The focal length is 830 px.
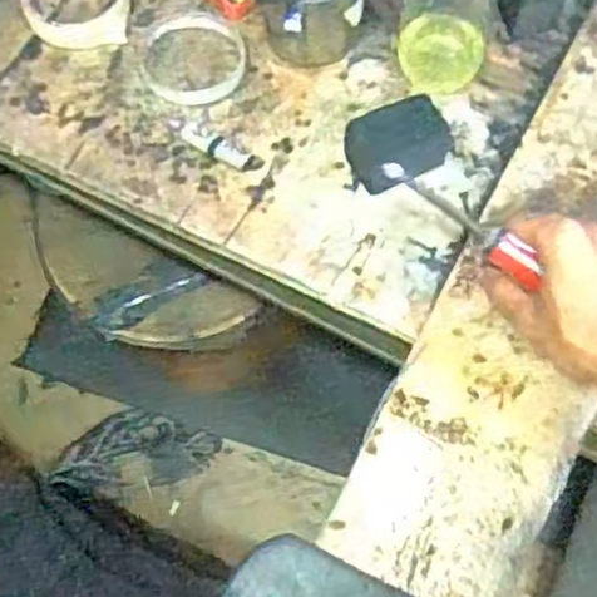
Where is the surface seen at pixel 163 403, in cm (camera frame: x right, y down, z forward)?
(-22.9, 17.9, 141.6)

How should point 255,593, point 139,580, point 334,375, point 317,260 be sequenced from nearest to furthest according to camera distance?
point 255,593 < point 317,260 < point 139,580 < point 334,375

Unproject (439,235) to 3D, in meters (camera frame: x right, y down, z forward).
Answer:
(0.103, -0.046, 0.616)

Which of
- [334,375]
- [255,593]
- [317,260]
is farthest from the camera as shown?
[334,375]

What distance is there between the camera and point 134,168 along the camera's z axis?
0.646 meters

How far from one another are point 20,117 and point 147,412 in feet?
2.639

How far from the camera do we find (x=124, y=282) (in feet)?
3.477

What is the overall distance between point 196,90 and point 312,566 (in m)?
0.381

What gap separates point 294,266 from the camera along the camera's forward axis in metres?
0.608

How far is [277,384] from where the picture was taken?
55.41 inches

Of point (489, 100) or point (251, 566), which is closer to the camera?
point (251, 566)

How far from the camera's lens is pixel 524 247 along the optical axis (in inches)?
20.07

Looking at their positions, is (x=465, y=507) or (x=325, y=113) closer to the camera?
(x=465, y=507)

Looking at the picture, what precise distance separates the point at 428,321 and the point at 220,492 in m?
0.883

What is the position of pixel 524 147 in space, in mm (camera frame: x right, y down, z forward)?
(167, -111, 625)

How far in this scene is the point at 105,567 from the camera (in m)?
0.778

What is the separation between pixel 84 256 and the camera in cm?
105.2

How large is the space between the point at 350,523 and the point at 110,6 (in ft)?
1.507

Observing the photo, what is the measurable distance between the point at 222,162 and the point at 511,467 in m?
0.310

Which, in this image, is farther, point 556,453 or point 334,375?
point 334,375

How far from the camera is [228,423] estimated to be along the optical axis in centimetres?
141.3

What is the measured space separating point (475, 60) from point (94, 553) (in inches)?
21.64

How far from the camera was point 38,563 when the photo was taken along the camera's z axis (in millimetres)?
747
